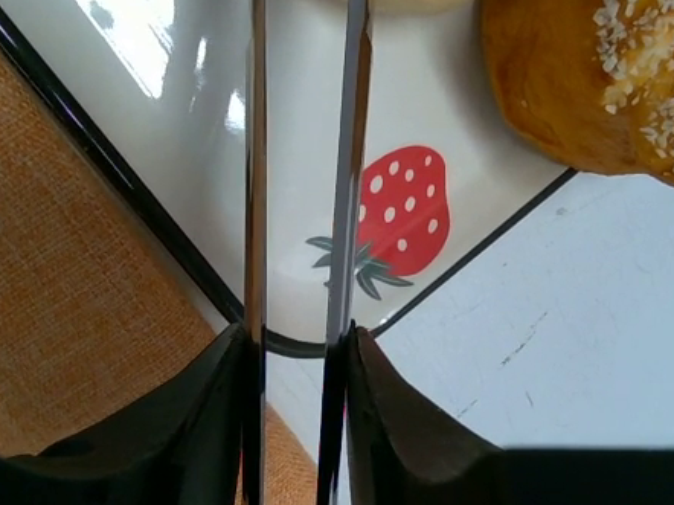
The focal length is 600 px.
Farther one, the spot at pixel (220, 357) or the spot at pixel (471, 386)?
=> the spot at pixel (471, 386)
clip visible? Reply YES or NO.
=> NO
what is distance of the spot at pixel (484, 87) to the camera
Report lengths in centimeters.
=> 23.1 centimeters
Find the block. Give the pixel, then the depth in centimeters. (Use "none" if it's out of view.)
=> none
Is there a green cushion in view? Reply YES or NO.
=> NO
